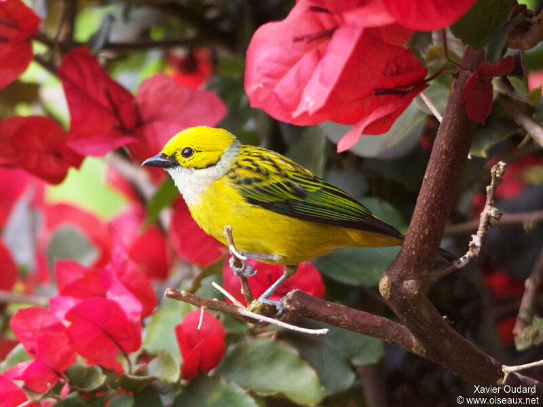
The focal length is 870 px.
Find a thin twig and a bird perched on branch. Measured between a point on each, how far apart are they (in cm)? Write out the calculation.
Thin twig: at (236, 311), depth ≈ 31.4 cm
Bird perched on branch: at (267, 202), depth ≈ 39.3 cm
Difference across the image ≈ 4.1 cm
Depth difference = 39.3 - 31.4 = 7.9 cm
Total distance = √(difference across the image² + depth difference²) = √(4.1² + 7.9²) = 8.9 cm
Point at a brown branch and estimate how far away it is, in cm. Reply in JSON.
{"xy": [315, 313], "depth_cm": 31.7}
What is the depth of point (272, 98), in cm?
30.1
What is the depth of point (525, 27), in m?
0.310
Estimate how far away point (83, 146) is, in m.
0.414
